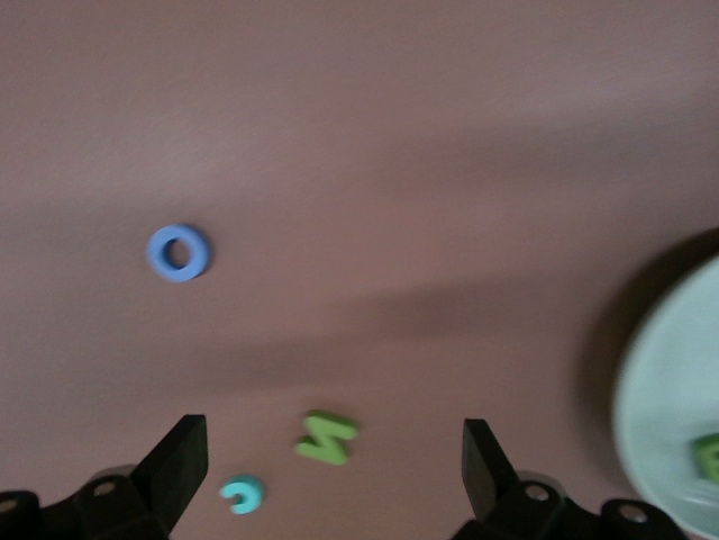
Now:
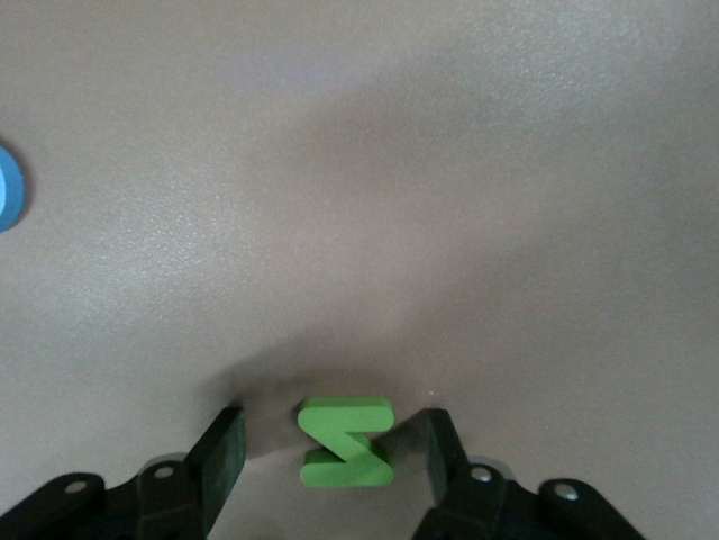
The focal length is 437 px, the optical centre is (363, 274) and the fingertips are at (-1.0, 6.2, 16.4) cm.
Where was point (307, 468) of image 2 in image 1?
[300, 444]
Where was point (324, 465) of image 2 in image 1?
[311, 445]
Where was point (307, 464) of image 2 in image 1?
[299, 442]
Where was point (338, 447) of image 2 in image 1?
[321, 440]
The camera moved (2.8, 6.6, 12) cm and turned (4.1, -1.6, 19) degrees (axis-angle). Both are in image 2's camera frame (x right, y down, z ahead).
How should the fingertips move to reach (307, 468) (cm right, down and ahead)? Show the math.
Same point in image 1: (300, 444)
Lens distortion: small
Without the rotation = (300, 444) rotated by (-4.1, 1.6, -19) degrees = (376, 490)
Disparity in x = 376 - 307 = 69 px
Pixels from centre = 376 - 363 = 13 px
Depth = (focal length * move right - pixels from centre * move ahead) / disparity = (437 * 2.8 - 13 * 12) / 69 = (1223.6 - 156) / 69 = 1067.6 / 69 = 15.5 cm
Right of the camera = (x - centre x) * depth / focal length = (307 - 363) * 15.5 / 437 = -2.0 cm
Down from the camera = (y - centre y) * depth / focal length = (468 - 274) * 15.5 / 437 = 6.9 cm
Offset = (right, down, depth) - fingertips = (-2.0, 6.9, 15.5) - (-1.0, 6.2, 16.4) = (-1.0, 0.7, -0.9) cm
Between the fingers? yes
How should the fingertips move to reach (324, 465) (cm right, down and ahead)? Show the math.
Same point in image 1: (311, 445)
Lens distortion: small
Without the rotation = (311, 445) rotated by (-4.1, 1.6, -19) degrees = (387, 487)
Disparity in x = 387 - 324 = 63 px
Pixels from centre = 387 - 363 = 24 px
Depth = (focal length * move right - pixels from centre * move ahead) / disparity = (437 * 2.8 - 24 * 12) / 63 = (1223.6 - 288) / 63 = 935.6 / 63 = 14.9 cm
Right of the camera = (x - centre x) * depth / focal length = (324 - 363) * 14.9 / 437 = -1.3 cm
Down from the camera = (y - centre y) * depth / focal length = (465 - 274) * 14.9 / 437 = 6.5 cm
Offset = (right, down, depth) - fingertips = (-1.3, 6.5, 14.9) - (-1.0, 6.2, 16.4) = (-0.3, 0.3, -1.5) cm
Between the fingers? yes
